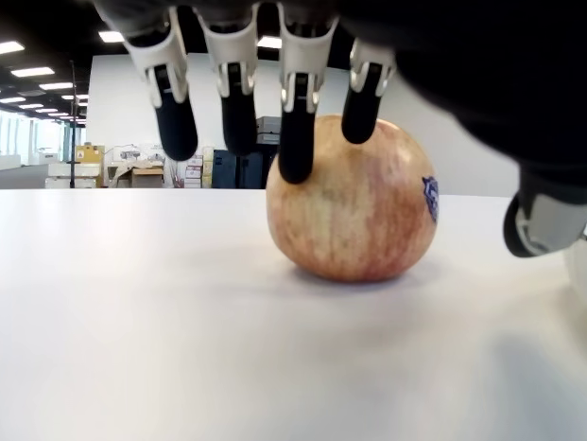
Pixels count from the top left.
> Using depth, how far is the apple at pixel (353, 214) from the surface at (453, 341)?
2.3 inches
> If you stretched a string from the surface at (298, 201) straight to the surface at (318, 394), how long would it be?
3.1 inches
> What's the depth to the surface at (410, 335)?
4.6 inches
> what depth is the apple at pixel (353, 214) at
5.7 inches
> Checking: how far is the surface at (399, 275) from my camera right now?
7.0 inches
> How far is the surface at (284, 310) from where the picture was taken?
5.3 inches
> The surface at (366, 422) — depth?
2.9 inches
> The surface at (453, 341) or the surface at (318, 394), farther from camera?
the surface at (453, 341)
